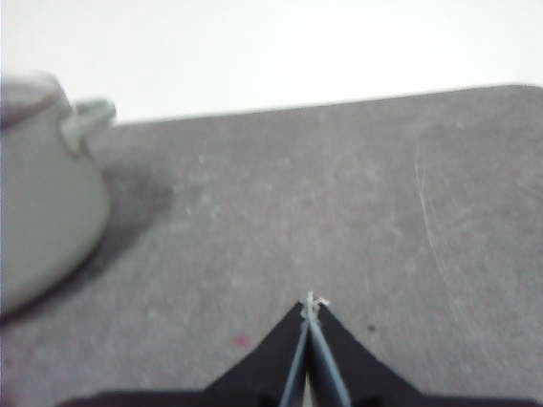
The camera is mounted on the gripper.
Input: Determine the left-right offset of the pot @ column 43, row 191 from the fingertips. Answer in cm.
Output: 19.6 cm left
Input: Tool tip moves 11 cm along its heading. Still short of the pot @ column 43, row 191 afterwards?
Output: Yes
